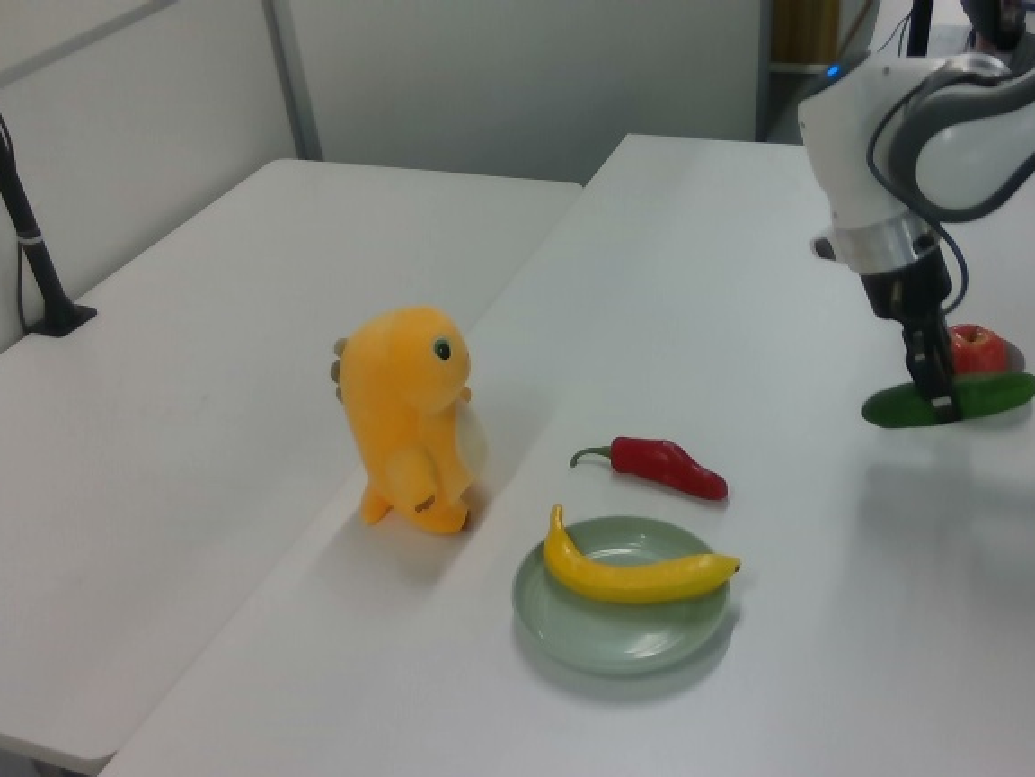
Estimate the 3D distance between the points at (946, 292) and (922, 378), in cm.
8.2
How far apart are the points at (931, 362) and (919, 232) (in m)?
0.12
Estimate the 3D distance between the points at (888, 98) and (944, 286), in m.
0.19
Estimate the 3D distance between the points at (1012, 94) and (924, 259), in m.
0.21
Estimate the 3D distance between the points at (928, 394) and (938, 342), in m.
0.05
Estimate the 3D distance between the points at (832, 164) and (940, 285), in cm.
15.7
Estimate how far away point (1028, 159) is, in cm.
82.9
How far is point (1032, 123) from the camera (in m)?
0.81
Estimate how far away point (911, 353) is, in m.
1.05
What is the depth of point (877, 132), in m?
0.93
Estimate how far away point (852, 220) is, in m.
0.98
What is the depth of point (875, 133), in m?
0.93
